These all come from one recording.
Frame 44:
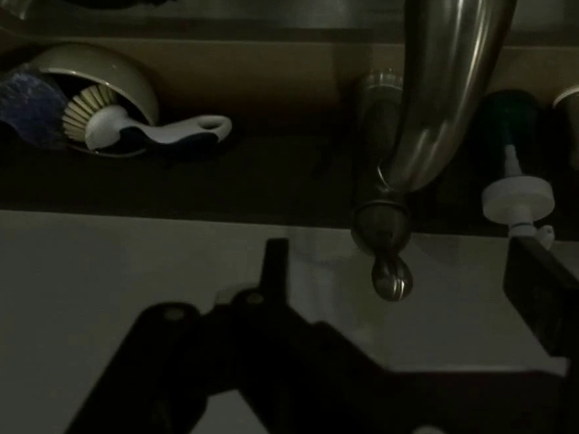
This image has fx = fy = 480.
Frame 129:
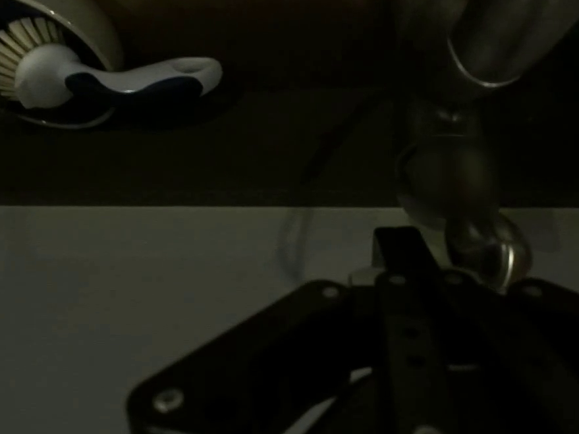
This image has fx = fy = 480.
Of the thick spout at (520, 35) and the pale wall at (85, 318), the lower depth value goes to the thick spout.
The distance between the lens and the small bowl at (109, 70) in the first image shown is 44.8 centimeters.
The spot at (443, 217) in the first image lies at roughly 48.7 centimeters from the camera.
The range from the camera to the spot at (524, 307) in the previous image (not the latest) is 15.0 centimeters.
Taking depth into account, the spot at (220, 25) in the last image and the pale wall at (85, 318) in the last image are 23.6 centimeters apart.
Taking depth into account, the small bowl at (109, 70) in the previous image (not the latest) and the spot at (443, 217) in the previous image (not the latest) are 35.0 centimeters apart.
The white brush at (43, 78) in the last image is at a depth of 34.1 centimeters.
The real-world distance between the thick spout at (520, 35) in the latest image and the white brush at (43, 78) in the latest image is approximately 31.6 centimeters.
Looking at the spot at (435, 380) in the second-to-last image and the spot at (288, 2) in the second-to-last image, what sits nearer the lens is the spot at (435, 380) in the second-to-last image.
